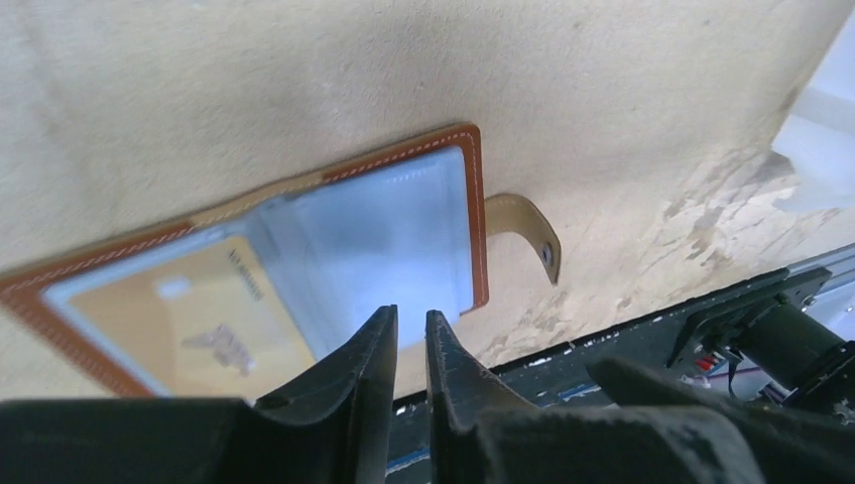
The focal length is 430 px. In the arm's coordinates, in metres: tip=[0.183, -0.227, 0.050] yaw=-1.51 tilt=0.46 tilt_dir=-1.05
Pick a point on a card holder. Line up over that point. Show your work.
Card holder: pixel (200, 307)
Going straight down, the gripper lands at: (380, 263)
Error right in the image ~ -0.066 m
Error up in the image ~ -0.001 m
Image right, in the arm's axes = (cos(yaw), sin(yaw)) = (cos(-1.51), sin(-1.51)) = (0.061, -0.998)
Image up, in the arm's axes = (-sin(yaw), cos(yaw)) = (0.998, 0.061)
Move = error right * image right + error up * image up = -0.066 * (0.061, -0.998) + (-0.001) * (0.998, 0.061) = (-0.005, 0.066) m
Goal = tip + move = (0.183, -0.227) + (-0.005, 0.066) = (0.178, -0.161) m
Length of the move = sqrt((-0.005)**2 + 0.066**2) = 0.066 m
Lined up to begin with (within 0.02 m)? 0.066 >= 0.02, so no
